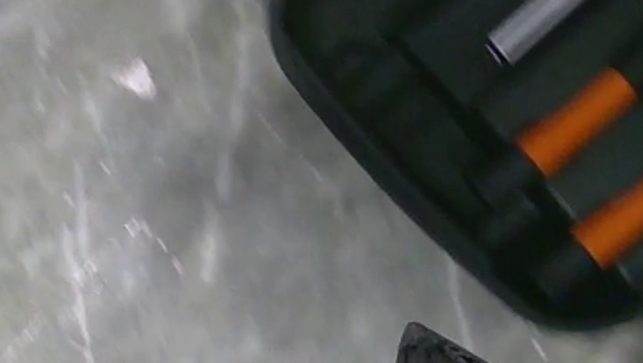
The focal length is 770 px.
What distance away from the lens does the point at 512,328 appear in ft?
0.839

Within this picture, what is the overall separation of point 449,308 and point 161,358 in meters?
0.097

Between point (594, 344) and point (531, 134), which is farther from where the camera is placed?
point (594, 344)

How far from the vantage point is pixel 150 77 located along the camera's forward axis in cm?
24.6

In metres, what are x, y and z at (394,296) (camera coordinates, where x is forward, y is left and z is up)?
(0.254, -0.023, -0.037)

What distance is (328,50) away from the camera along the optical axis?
0.767ft

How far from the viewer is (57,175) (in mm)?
248

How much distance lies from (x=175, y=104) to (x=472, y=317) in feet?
0.387

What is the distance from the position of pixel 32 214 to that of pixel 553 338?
17.5 cm

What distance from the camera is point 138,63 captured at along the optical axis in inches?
9.68

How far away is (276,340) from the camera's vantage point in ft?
0.833

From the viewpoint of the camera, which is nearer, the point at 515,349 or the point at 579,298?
the point at 579,298

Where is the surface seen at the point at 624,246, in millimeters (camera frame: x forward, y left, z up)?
(229, -83, -19)

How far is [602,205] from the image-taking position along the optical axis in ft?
0.751

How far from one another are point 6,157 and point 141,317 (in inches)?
2.79

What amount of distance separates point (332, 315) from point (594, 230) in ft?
0.269

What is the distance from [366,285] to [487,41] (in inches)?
3.26

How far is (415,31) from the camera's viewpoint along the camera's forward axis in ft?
0.771

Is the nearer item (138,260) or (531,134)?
(531,134)

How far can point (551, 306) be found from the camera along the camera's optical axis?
22.5 centimetres

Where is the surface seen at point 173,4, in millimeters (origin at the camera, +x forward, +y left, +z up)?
(245, 48, 56)
